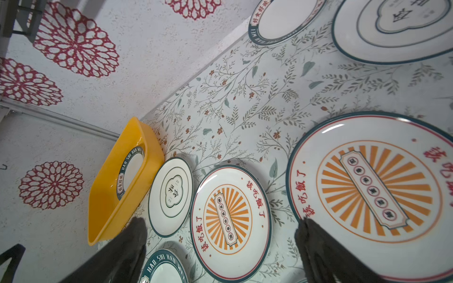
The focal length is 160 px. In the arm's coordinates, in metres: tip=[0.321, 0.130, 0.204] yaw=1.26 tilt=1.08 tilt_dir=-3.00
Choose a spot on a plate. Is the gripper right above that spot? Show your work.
Plate: at (230, 215)
Going straight down, the gripper lands at: (305, 222)
Gap right in the image ≈ -0.128 m
Gap up in the image ≈ 0.010 m
Image right, in the arm's axes = (cos(yaw), sin(yaw)) = (cos(1.26), sin(1.26)) = (0.306, 0.952)
Image up, in the arm's axes = (-sin(yaw), cos(yaw)) = (-0.952, 0.306)
Move = gap right × image right + gap up × image up = -0.128 × (0.306, 0.952) + 0.010 × (-0.952, 0.306) = (-0.049, -0.119) m
Goal = tip + move = (0.321, 0.130) + (-0.049, -0.119) = (0.272, 0.011) m
Length of the move = √((-0.049)² + (-0.119)²) = 0.129 m
Lined up (within 0.02 m)? 0.129 ≥ 0.02, so no
